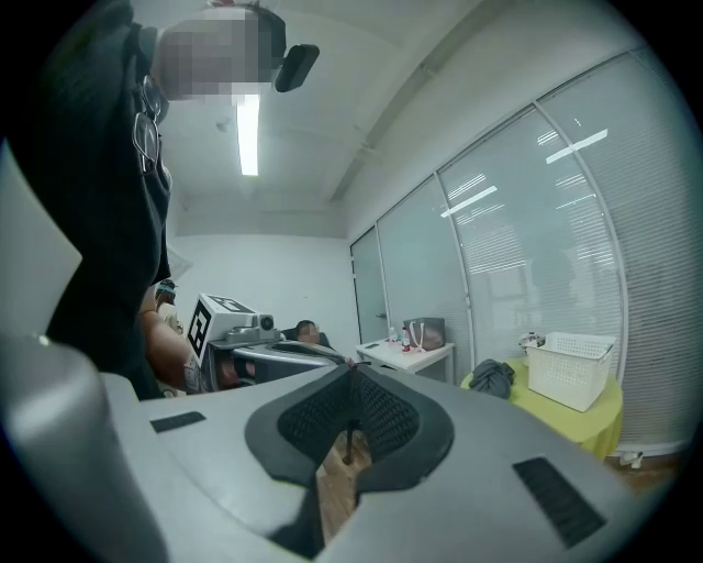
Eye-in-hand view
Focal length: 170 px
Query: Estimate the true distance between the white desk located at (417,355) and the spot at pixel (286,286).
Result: 2.33 m
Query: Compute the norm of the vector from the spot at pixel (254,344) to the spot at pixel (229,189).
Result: 3.72 m
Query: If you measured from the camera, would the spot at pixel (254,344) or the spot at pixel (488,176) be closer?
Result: the spot at pixel (254,344)
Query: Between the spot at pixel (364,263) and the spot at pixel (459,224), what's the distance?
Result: 1.72 m
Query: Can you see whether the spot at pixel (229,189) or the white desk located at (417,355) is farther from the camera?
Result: the spot at pixel (229,189)
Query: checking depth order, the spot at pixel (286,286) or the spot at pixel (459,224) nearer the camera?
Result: the spot at pixel (459,224)
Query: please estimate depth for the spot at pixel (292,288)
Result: 2.78 m
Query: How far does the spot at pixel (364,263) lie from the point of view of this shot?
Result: 2.79 m
